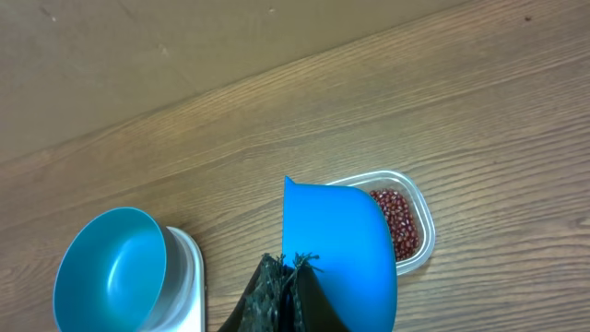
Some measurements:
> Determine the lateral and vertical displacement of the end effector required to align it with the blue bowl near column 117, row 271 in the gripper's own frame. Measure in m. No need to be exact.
left 0.26 m; down 0.25 m
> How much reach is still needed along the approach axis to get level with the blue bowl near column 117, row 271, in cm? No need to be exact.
about 26 cm
